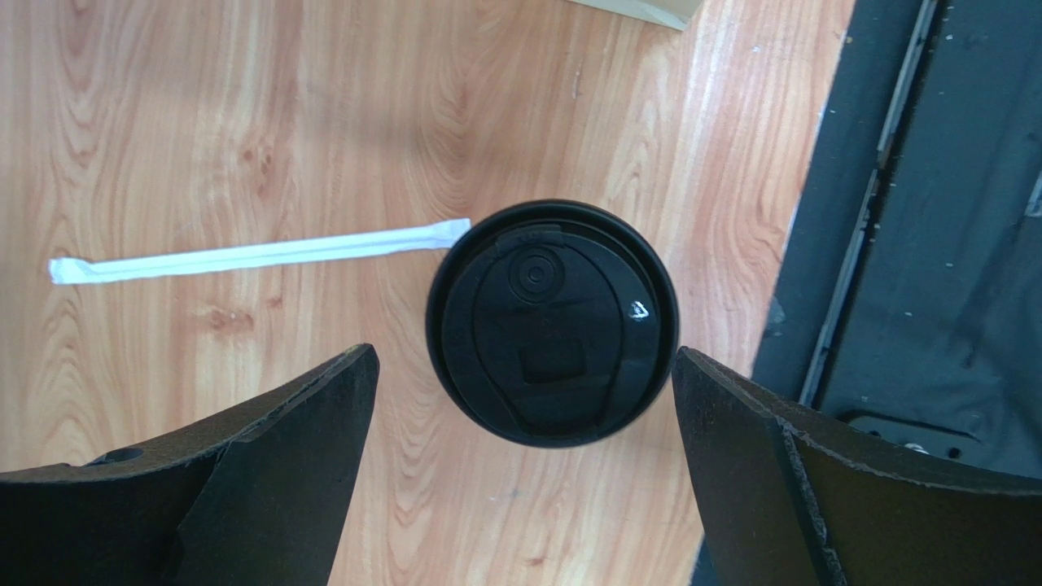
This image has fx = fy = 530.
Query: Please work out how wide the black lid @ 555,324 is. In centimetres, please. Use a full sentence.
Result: Edge to edge, the black lid @ 555,324 spans 8.4 centimeters.
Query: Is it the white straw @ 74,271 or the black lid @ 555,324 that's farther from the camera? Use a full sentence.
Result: Of the white straw @ 74,271 and the black lid @ 555,324, the more remote from the camera is the white straw.
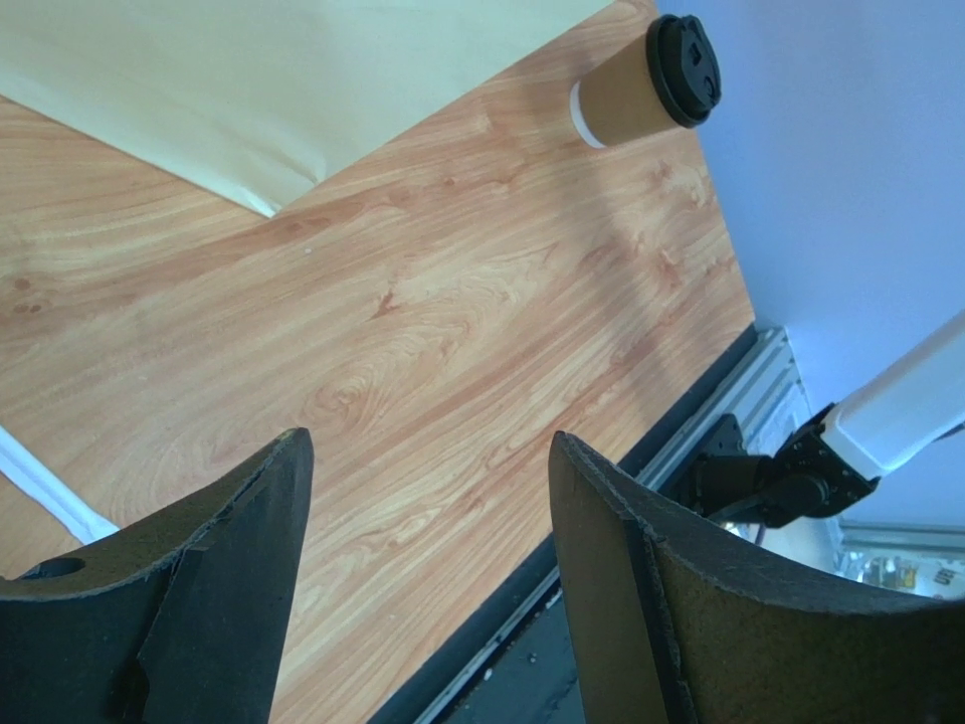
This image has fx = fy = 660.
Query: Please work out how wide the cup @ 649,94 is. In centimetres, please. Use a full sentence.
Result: Edge to edge, the cup @ 649,94 spans 7.3 centimeters.
